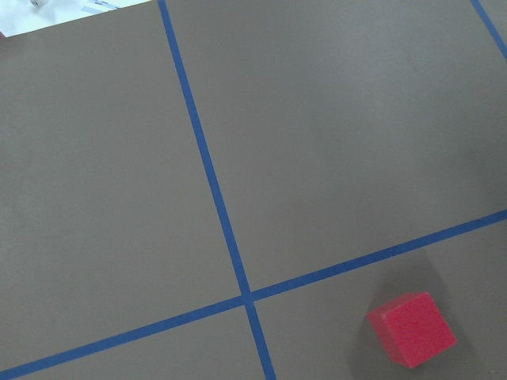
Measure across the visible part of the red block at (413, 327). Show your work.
Actual span: about 6.3 cm
Endpoints: (383, 344), (440, 312)
Span in the image = sqrt((440 - 383)^2 + (344 - 312)^2) = 65 px
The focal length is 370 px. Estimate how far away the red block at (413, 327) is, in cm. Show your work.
Depth = focal length * actual span / span in the image = 370 * 6.3 / 65 = 35.9 cm
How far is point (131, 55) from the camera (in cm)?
46.7
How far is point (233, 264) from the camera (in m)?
0.39
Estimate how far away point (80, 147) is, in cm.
43.3
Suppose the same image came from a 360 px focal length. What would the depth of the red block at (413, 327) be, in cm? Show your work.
Depth = focal length * actual span / span in the image = 360 * 6.3 / 65 = 34.9 cm
